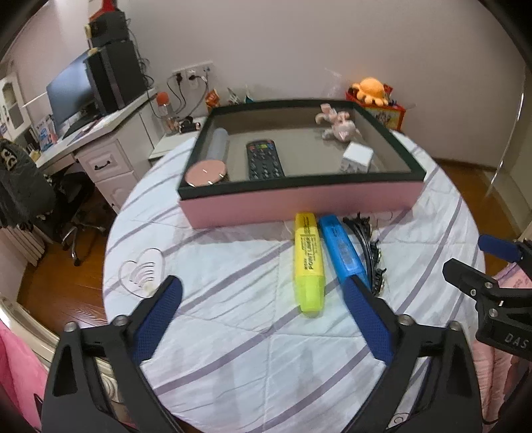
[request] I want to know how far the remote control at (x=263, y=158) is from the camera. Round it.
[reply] roughly 27 centimeters
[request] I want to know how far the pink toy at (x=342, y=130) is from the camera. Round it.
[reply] roughly 29 centimeters
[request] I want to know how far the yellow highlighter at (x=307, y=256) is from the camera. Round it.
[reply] roughly 18 centimeters
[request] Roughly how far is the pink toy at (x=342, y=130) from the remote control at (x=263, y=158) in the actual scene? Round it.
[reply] roughly 14 centimeters
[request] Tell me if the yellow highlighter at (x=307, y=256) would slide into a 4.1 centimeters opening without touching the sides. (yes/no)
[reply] yes
